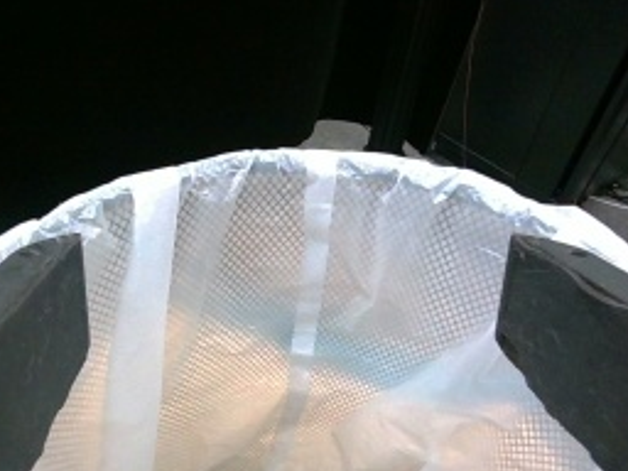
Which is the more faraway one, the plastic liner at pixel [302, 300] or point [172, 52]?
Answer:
point [172, 52]
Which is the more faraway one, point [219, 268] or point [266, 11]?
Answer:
point [266, 11]
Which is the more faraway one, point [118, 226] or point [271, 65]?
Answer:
point [271, 65]
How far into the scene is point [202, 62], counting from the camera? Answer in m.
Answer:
1.25
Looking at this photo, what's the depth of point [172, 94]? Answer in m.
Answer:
1.26
